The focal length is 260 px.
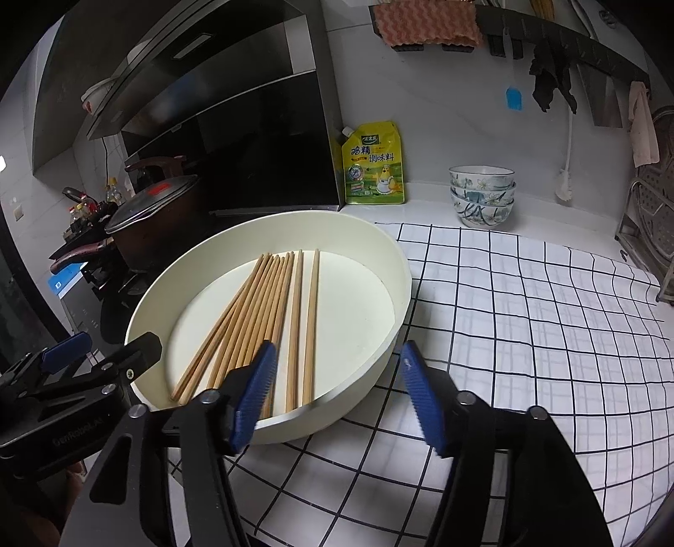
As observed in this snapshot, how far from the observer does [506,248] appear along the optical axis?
12.67 inches

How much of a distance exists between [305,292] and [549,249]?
0.359 metres

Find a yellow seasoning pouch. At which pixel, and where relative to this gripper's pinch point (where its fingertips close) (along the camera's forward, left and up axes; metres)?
[373, 164], offset (0.359, -0.071, 0.288)

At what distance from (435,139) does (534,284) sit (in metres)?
0.333

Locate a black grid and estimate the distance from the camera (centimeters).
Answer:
(527, 316), 24.0 centimeters

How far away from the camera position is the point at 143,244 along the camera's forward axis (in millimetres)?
302

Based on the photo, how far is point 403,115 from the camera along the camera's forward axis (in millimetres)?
420

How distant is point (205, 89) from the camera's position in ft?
1.376

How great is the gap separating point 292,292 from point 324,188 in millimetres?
298

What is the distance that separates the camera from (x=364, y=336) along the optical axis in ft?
0.761

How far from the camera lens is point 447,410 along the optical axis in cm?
6.8

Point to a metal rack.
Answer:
(649, 219)

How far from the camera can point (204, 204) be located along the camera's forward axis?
0.388 m

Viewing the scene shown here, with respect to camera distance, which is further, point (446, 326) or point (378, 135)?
point (378, 135)

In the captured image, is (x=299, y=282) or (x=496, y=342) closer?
(x=496, y=342)

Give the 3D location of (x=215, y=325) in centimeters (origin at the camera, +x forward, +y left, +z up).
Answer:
(26.2, 13.7, -4.3)

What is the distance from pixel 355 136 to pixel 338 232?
29.0 cm

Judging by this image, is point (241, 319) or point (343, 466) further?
point (241, 319)

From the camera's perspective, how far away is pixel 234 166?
0.547m

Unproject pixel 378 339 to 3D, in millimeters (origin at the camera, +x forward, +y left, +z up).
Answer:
(228, -36, -47)
